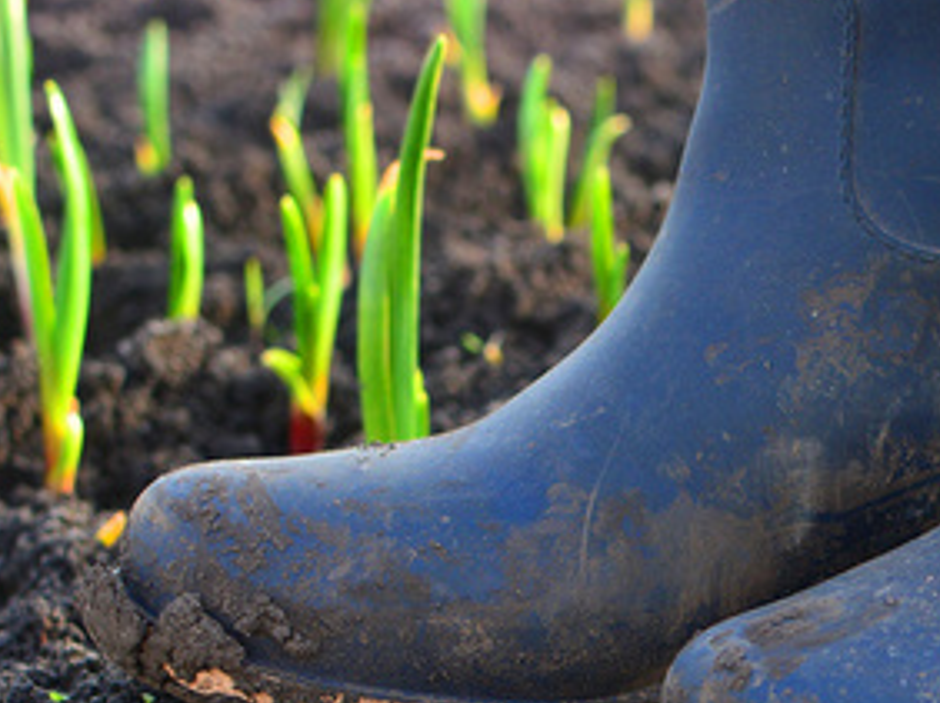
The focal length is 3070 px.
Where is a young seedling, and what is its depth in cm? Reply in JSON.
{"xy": [398, 278], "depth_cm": 73.5}
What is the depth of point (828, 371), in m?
0.674
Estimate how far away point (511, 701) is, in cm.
66.5
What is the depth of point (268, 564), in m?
0.660
